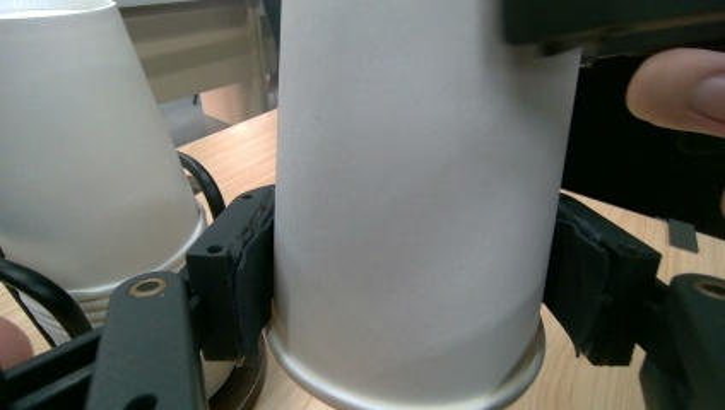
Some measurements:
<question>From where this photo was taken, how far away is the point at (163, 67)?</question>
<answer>The image puts the point at (163, 67) at a depth of 142.5 cm.</answer>
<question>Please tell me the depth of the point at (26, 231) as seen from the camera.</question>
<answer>In camera coordinates, the point at (26, 231) has a depth of 12.0 cm.</answer>
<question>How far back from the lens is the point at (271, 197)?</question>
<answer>From the lens, the point at (271, 197) is about 9.8 cm away.</answer>
